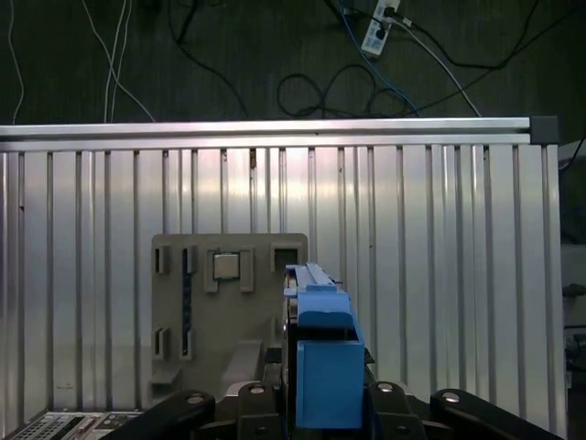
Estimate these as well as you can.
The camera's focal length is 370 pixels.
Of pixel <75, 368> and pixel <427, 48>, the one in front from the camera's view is pixel <75, 368>.
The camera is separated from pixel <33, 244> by 49 cm.
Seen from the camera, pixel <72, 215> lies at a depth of 49 cm.
